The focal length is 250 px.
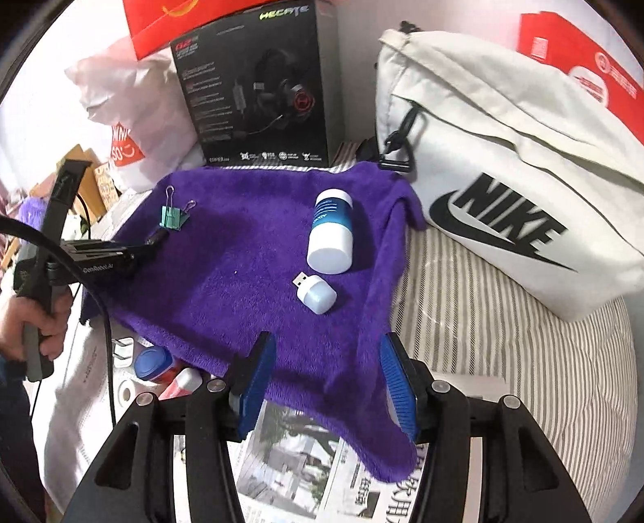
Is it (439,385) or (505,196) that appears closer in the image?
(439,385)

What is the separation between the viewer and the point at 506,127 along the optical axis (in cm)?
13.9

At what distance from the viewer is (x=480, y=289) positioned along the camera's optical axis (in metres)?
0.194

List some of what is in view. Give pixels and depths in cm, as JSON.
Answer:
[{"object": "plug", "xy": [122, 351], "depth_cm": 15.7}, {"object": "blue-capped jar", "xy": [153, 363], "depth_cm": 14.4}, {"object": "pink tube", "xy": [182, 384], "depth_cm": 13.9}, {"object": "white-and-blue bottle", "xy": [332, 233], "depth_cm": 19.5}, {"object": "small USB light", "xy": [315, 293], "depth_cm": 17.9}, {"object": "newspaper", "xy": [306, 465], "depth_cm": 12.5}]

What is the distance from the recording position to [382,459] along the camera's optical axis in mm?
105

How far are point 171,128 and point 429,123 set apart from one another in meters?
0.353

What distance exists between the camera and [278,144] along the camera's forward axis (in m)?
0.314

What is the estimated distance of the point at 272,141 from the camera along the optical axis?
0.313 metres

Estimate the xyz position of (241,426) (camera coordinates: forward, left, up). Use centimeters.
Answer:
(5.9, 2.4, -4.8)

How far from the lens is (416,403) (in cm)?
6.8

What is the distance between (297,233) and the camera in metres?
0.247

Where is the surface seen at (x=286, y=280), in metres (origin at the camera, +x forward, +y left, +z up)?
(0.213, 0.031, -0.016)

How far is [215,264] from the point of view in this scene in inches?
9.17

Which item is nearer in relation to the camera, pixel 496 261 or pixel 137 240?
pixel 496 261

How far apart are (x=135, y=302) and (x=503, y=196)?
14.07 inches

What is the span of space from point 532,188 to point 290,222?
227mm

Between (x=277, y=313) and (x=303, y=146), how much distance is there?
22.6cm

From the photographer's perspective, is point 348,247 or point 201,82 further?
point 201,82
